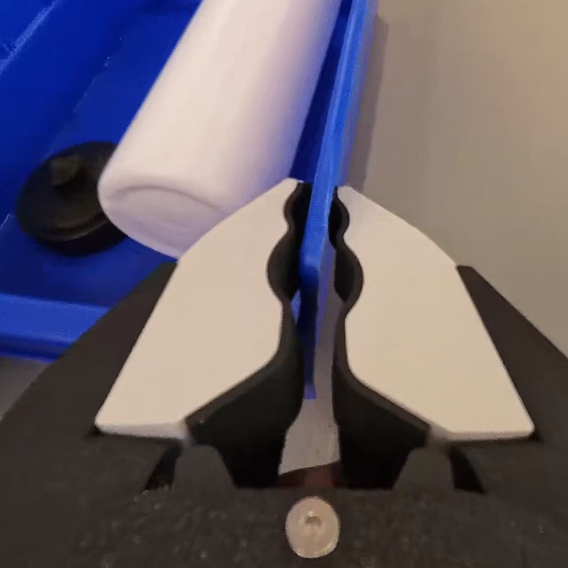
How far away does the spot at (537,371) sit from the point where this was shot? Approx. 7.1 centimetres
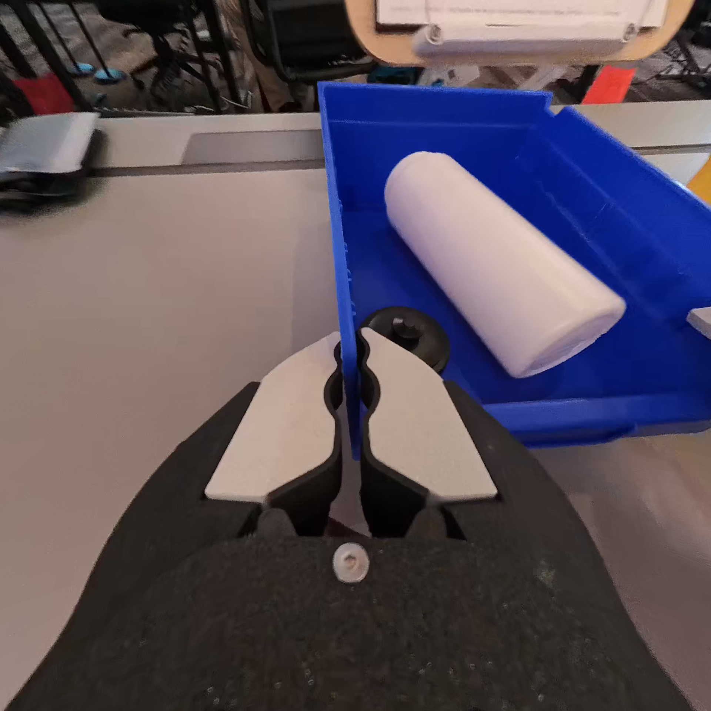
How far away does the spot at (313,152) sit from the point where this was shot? Approx. 42.4 centimetres
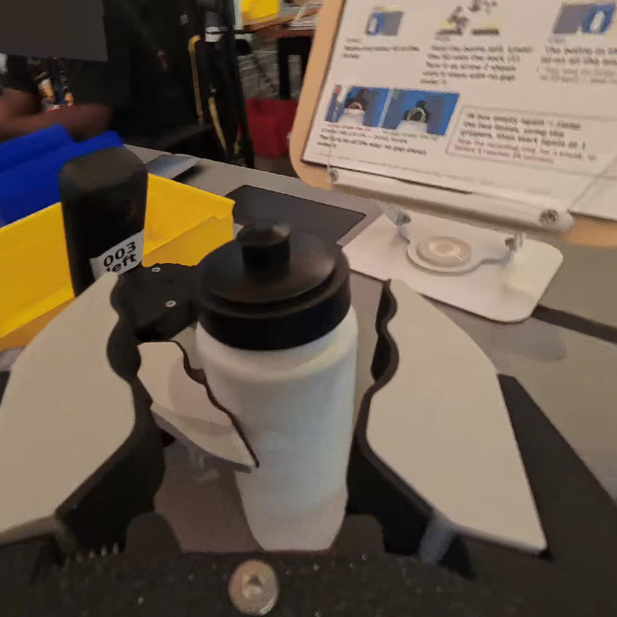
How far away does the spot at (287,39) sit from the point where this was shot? Approx. 263.0 centimetres
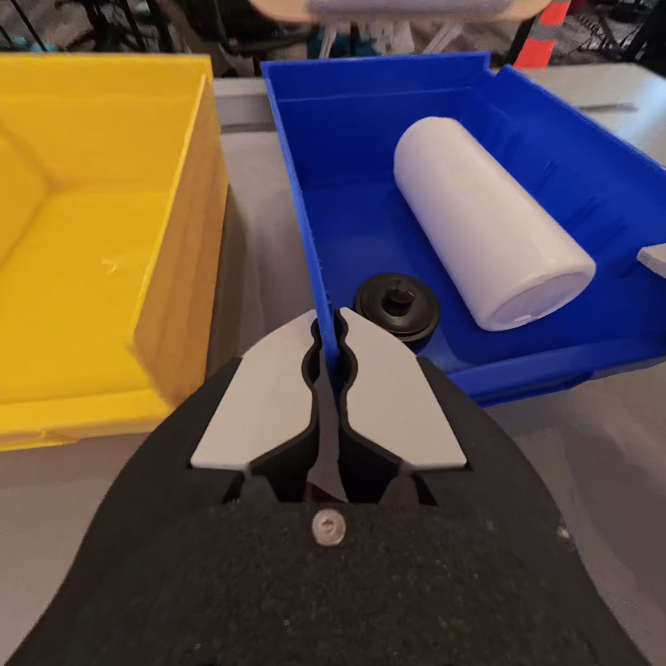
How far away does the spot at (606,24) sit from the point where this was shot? Approx. 275.1 centimetres
